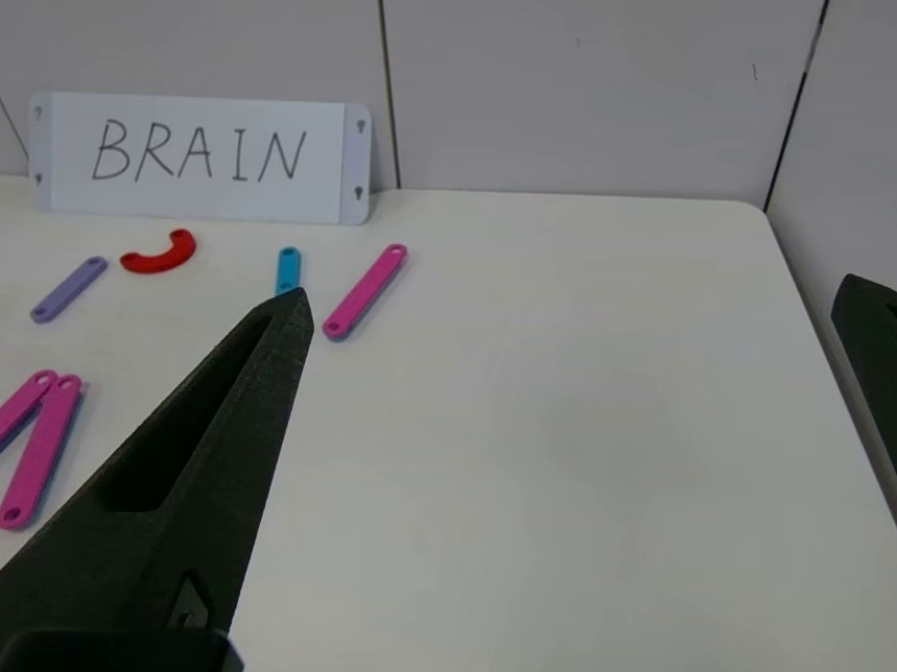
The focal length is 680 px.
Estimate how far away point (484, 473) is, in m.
0.462
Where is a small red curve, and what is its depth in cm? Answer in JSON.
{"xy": [165, 260], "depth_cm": 62.0}
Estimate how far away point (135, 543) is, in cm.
7.4
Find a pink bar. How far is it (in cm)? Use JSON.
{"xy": [363, 291], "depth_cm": 58.0}
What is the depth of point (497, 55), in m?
0.633
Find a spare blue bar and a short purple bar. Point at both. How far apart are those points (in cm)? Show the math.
Spare blue bar: at (287, 267), depth ≈ 61.0 cm
Short purple bar: at (68, 288), depth ≈ 58.5 cm
Gap in the image plane ≈ 18.4 cm
Depth gap = 61.0 - 58.5 = 2.5 cm
Straight-line distance = √(gap in the image plane² + depth gap²) = √(18.4² + 2.5²) = 18.6 cm
